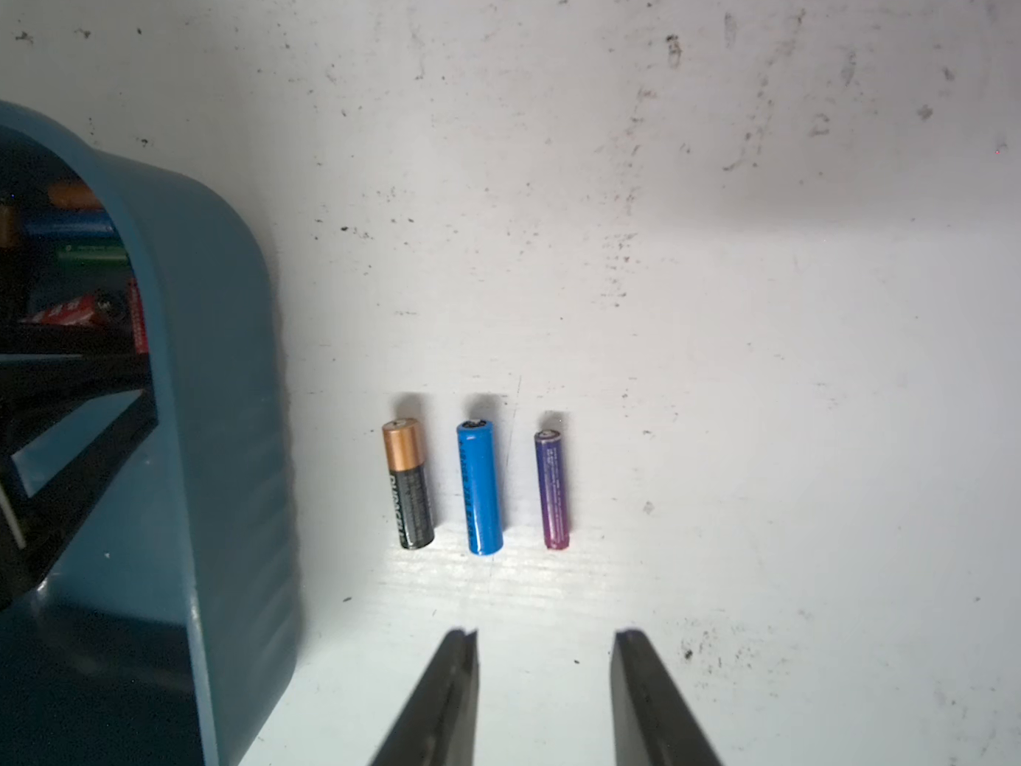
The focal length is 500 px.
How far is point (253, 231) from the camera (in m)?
0.189
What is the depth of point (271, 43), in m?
0.173
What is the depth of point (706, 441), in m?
0.183
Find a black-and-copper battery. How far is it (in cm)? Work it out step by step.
Location: (401, 431)
Edge pixels: (400, 419), (420, 547)
Span in the image = √((420 - 400)² + (547 - 419)²) = 130 px
Real span ≈ 4.9 cm
Distance = focal length × real span / span in the image = 500 × 4.9 / 130 = 18.8 cm
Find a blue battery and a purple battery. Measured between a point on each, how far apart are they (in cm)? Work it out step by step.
Blue battery: pixel (475, 431), depth ≈ 18.3 cm
Purple battery: pixel (548, 438), depth ≈ 18.4 cm
Gap across the image ≈ 2.7 cm
Depth gap = 18.4 - 18.3 = 0.1 cm
Total distance = √(gap across the image² + depth gap²) = √(2.7² + 0.1²) = 2.7 cm
